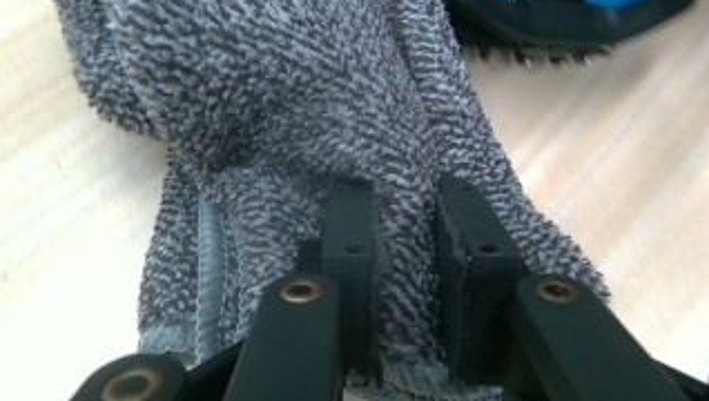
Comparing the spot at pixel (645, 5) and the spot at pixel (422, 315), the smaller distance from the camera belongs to the spot at pixel (422, 315).
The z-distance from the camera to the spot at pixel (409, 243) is 0.087 m.
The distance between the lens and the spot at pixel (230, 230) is 0.091 m.
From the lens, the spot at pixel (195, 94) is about 0.083 m away.
